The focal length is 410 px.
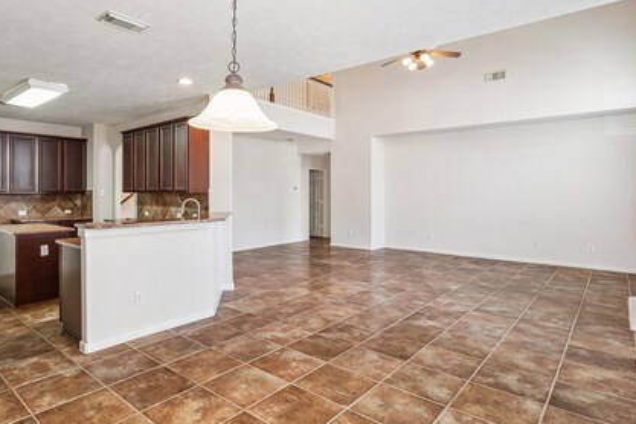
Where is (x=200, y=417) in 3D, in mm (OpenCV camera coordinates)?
(-702, 1193, 2364)

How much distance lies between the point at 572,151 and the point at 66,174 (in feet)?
28.9

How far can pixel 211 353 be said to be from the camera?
3275 millimetres

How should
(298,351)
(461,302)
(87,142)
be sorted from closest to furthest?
(298,351), (461,302), (87,142)

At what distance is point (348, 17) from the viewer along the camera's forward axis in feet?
10.2

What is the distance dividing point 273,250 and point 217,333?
5.05 metres

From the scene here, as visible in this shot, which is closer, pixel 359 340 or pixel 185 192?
pixel 359 340

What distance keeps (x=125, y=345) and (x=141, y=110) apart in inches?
159

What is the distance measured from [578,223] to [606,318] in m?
3.09

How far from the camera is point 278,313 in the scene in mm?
4399

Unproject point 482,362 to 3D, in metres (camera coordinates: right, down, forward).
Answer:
(1.23, 1.14, 3.40)

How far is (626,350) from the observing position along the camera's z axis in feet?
12.5

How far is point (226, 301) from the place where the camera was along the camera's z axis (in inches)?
189

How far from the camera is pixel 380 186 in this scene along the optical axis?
9.18 m

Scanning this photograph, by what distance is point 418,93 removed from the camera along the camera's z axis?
8215 millimetres

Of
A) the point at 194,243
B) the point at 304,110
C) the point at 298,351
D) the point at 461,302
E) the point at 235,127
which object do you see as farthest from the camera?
the point at 304,110

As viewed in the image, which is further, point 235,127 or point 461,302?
point 461,302

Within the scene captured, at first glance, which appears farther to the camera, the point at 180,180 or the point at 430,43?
the point at 180,180

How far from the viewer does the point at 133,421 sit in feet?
7.43

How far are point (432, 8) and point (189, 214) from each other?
4110 millimetres

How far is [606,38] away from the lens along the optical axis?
6595 millimetres

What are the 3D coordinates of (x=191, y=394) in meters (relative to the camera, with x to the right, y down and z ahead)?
(-0.84, 1.18, 2.61)

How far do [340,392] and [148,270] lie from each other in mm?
1993
